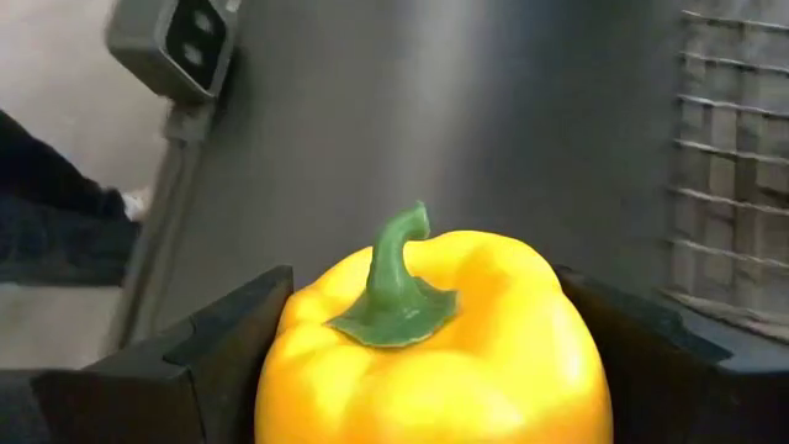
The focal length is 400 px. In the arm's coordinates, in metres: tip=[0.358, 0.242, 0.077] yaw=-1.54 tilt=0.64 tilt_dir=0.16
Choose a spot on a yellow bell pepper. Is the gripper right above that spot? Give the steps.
Yellow bell pepper: at (434, 338)
Spot straight below the gripper: (432, 291)
Gap right in the picture: about 0.001 m
Gap up in the picture: about -0.012 m
Picture right, in the arm's axes = (cos(yaw), sin(yaw)) = (cos(-1.54), sin(-1.54)) = (0.031, -1.000)
Picture up, in the arm's axes = (-sin(yaw), cos(yaw)) = (1.000, 0.031)
Move = gap right * picture right + gap up * picture up = 0.001 * (0.031, -1.000) + (-0.012) * (1.000, 0.031) = (-0.012, -0.001) m
Target = tip + move = (0.358, 0.242) + (-0.012, -0.001) = (0.346, 0.241) m
Length of the move = sqrt((-0.012)^2 + (-0.001)^2) = 0.012 m
Lined up (within 0.02 m)? 0.012 < 0.02, so yes
